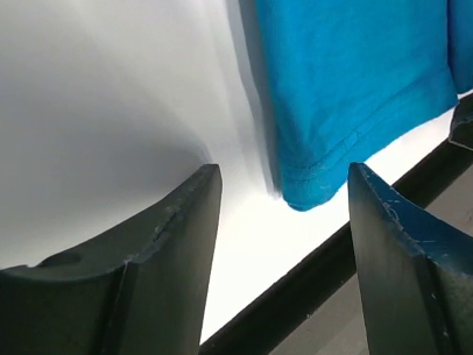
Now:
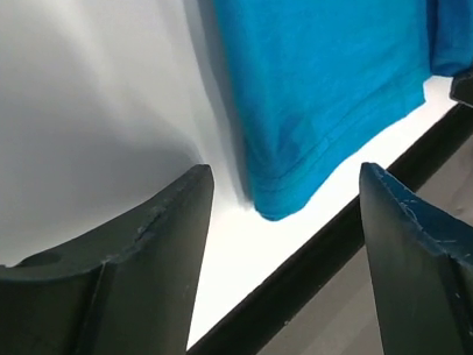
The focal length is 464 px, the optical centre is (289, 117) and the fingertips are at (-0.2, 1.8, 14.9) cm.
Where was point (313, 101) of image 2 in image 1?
[344, 95]
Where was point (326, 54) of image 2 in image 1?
[358, 48]
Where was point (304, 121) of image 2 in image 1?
[335, 114]
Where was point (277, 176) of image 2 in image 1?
[307, 166]
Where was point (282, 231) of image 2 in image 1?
[309, 221]
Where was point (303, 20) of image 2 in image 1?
[337, 14]
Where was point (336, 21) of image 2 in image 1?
[368, 17]
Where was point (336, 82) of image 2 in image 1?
[367, 76]
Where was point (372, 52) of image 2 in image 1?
[401, 50]
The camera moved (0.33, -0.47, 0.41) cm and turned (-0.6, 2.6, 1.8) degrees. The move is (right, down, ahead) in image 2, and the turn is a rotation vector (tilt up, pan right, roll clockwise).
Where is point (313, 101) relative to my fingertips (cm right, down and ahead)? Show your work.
Same point in image 1: (344, 95)
Lens distortion: small
With the camera's turn undone = (344, 95) rotated by (0.6, -2.6, -1.8) degrees = (322, 89)
Disparity in y = 89 - 101 = -12 px
Pixels from centre = 89 - 117 = -28 px
Depth = (focal length * move down - pixels from centre * move ahead) / disparity = (464 * (-0.47) - (-28) * 0.41) / (-12) = (-218.08 - (-11.48)) / (-12) = -206.6 / (-12) = 17.2 cm
Right of the camera = (x - centre x) * depth / focal length = (313 - 289) * 17.2 / 464 = 0.9 cm
Down from the camera = (y - centre y) * depth / focal length = (101 - 117) * 17.2 / 464 = -0.6 cm
Offset = (right, down, depth) - fingertips = (0.9, -0.6, 17.2) - (-0.2, 1.8, 14.9) = (1.1, -2.4, 2.3) cm
Between the fingers? no
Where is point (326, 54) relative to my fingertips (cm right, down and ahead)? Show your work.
Same point in image 1: (358, 48)
Lens distortion: small
With the camera's turn undone = (358, 48) rotated by (0.6, -2.6, -1.8) degrees = (334, 42)
Disparity in y = 42 - 54 = -12 px
Pixels from centre = 42 - 117 = -75 px
Depth = (focal length * move down - pixels from centre * move ahead) / disparity = (464 * (-0.47) - (-75) * 0.41) / (-12) = (-218.08 - (-30.75)) / (-12) = -187.33 / (-12) = 15.6 cm
Right of the camera = (x - centre x) * depth / focal length = (326 - 289) * 15.6 / 464 = 1.2 cm
Down from the camera = (y - centre y) * depth / focal length = (54 - 117) * 15.6 / 464 = -2.1 cm
Offset = (right, down, depth) - fingertips = (1.2, -2.1, 15.6) - (-0.2, 1.8, 14.9) = (1.4, -3.9, 0.7) cm
Between the fingers? no
